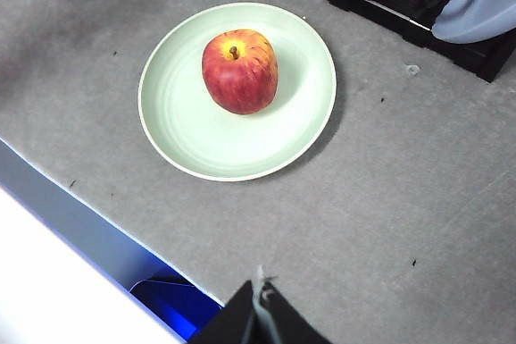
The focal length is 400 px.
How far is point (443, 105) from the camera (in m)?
0.398
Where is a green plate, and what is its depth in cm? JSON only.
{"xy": [209, 142], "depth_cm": 41.3}
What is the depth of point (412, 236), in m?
0.368
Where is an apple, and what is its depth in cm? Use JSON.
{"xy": [238, 58], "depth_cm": 36.3}
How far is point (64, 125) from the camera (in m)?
0.445
